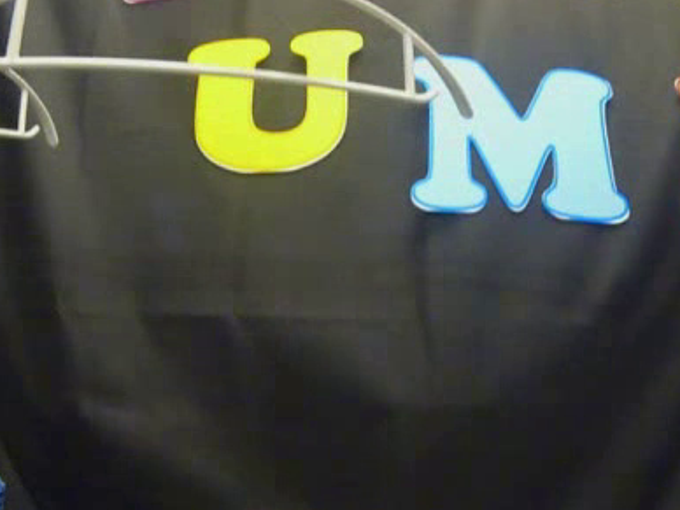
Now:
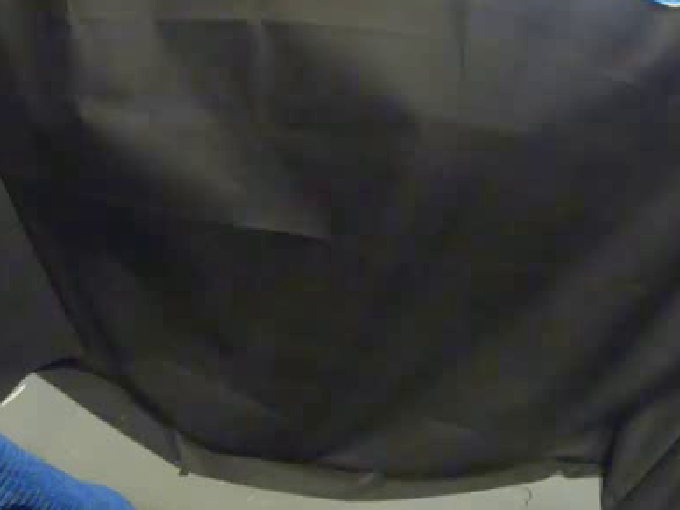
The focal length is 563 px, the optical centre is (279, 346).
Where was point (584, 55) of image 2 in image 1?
[539, 305]
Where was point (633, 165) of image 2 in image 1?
[601, 394]
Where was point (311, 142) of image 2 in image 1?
[297, 430]
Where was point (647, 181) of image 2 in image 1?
[617, 405]
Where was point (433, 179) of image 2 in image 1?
[415, 450]
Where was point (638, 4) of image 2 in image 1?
[585, 232]
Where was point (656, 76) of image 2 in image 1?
[610, 308]
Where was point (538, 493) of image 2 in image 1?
out of view
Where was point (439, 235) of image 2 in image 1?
[428, 498]
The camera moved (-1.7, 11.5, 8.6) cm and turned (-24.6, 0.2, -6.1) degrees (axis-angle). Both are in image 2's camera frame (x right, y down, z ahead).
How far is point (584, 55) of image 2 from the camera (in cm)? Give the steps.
Same point in image 1: (539, 305)
Lens distortion: too large to triangulate
Depth: about 62.0 cm
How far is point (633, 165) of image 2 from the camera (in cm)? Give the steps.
Same point in image 1: (601, 394)
Lens distortion: too large to triangulate
Depth: about 70.9 cm
